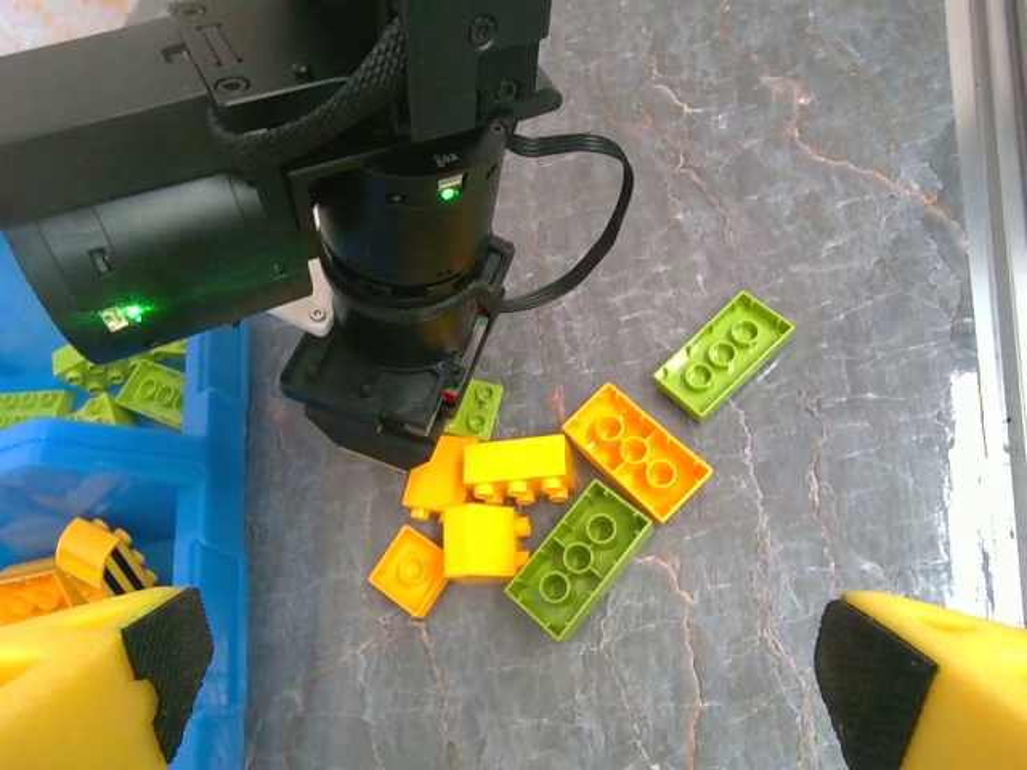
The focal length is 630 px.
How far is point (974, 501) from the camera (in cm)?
26.0
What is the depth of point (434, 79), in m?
0.13
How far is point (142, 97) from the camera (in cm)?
13.2
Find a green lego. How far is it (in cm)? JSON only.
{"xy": [578, 559], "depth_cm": 28.4}
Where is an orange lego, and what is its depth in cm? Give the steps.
Location: (650, 449)
Endpoints: (581, 408), (688, 498)
Size in the image = √((688 − 581)² + (498 − 408)²) = 140 px
Physical size ≈ 6.4 cm
Distance = focal length × physical size / size in the image = 630 × 6.4 / 140 = 28.8 cm
